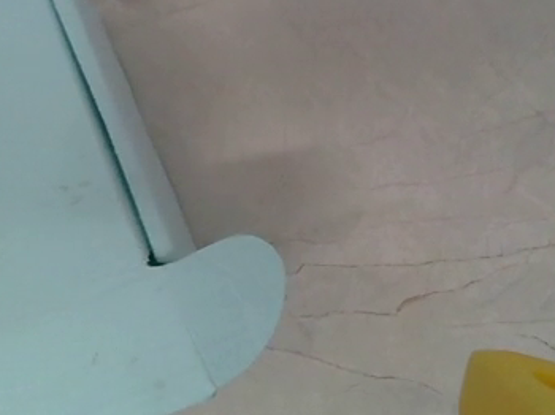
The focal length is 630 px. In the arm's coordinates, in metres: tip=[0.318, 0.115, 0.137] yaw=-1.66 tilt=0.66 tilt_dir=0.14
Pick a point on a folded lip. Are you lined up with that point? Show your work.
Folded lip: at (114, 124)
Spot straight below the gripper: (268, 330)
Gap right in the picture ≈ -0.046 m
Gap up in the picture ≈ 0.060 m
Picture right, in the arm's axes = (cos(yaw), sin(yaw)) = (cos(-1.66), sin(-1.66)) = (-0.089, -0.996)
Picture up, in the arm's axes = (-sin(yaw), cos(yaw)) = (0.996, -0.089)
Move = gap right × picture right + gap up × picture up = -0.046 × (-0.089, -0.996) + 0.060 × (0.996, -0.089) = (0.064, 0.040) m
Goal = tip + move = (0.318, 0.115) + (0.064, 0.040) = (0.382, 0.155) m
Length of the move = √(0.064² + 0.040²) = 0.075 m
Lined up (within 0.02 m)? 0.075 ≥ 0.02, so no
